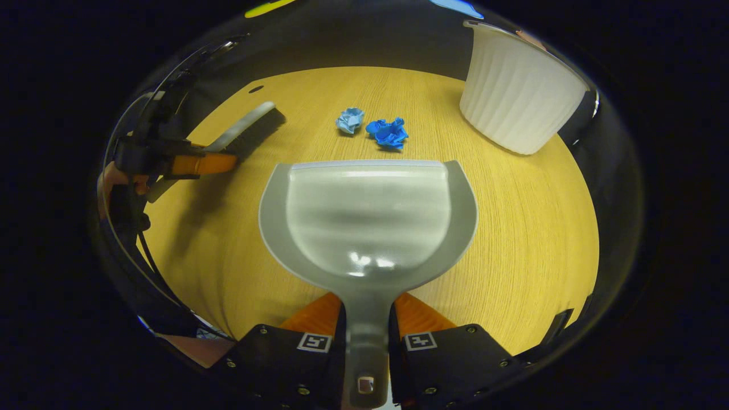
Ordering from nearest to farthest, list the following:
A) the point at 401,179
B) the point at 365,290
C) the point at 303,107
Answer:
the point at 365,290
the point at 401,179
the point at 303,107

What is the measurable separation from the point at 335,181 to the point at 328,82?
34.6cm

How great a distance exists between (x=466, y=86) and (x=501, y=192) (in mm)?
220

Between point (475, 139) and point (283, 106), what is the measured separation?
1.237ft

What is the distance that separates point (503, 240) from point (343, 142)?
0.837ft

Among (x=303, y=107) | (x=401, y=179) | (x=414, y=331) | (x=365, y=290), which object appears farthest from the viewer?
(x=303, y=107)

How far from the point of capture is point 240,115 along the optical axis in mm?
306

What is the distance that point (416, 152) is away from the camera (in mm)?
228

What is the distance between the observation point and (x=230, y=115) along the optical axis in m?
0.316

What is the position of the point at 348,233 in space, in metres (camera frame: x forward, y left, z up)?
(0.174, 0.017, -0.026)

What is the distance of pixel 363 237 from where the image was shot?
0.172m

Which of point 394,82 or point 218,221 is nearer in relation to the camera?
point 218,221

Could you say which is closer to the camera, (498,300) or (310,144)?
(498,300)

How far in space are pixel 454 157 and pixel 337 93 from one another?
0.274 m

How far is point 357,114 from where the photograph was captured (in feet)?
0.773

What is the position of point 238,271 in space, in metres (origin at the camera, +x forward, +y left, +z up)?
(0.168, 0.153, -0.085)

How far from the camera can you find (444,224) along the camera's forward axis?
0.553ft

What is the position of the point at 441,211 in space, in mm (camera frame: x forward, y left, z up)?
(173, -76, -2)

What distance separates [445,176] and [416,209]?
5.6 centimetres

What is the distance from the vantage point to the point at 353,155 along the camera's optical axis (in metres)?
0.229

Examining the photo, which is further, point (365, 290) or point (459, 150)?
point (459, 150)

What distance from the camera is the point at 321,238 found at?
0.566 ft

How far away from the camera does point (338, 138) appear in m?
0.244
